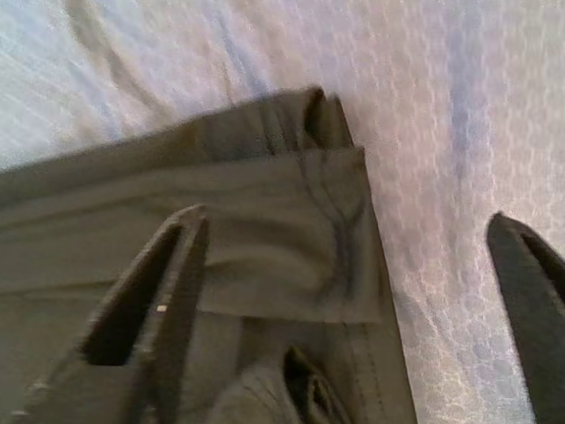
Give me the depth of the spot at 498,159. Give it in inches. 6.2 in.
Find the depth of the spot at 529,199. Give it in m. 0.156 m.
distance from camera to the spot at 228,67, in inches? 7.4 in.
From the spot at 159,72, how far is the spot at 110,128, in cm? 3.2 cm.
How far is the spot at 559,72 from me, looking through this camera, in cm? 15.4 cm.
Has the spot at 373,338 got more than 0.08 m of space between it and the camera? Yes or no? Yes.
